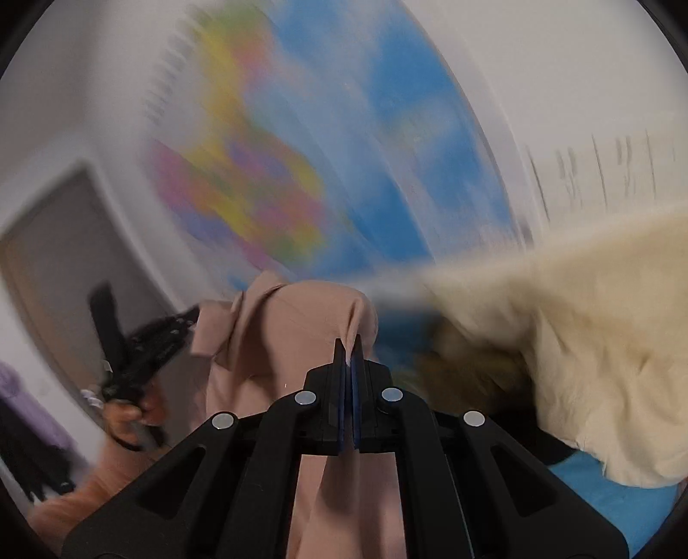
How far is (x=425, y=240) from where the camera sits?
0.38 meters

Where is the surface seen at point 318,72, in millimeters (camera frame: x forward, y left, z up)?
(283, 34, 274)

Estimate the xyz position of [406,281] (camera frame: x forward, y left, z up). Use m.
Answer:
(0.444, -0.108, -0.014)

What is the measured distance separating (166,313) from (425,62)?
5.259ft

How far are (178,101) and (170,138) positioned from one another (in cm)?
12.9

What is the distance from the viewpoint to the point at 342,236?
17.93 inches

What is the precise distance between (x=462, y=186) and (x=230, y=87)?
0.42 metres

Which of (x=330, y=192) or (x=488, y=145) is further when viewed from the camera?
(x=330, y=192)

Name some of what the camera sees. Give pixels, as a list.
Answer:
- cream fluffy cloth (581, 344)
- grey door (56, 258)

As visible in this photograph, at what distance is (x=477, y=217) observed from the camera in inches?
12.28

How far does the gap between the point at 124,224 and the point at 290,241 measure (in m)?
1.30

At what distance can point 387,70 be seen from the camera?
0.25 meters

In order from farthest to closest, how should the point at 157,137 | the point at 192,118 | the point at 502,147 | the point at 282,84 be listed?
the point at 157,137 > the point at 192,118 > the point at 282,84 > the point at 502,147

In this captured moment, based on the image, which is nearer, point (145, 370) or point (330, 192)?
point (145, 370)

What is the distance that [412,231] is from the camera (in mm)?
380

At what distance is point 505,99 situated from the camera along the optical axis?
20.5cm

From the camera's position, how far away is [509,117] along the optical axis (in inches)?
8.51

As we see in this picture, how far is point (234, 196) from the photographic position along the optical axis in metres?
0.53
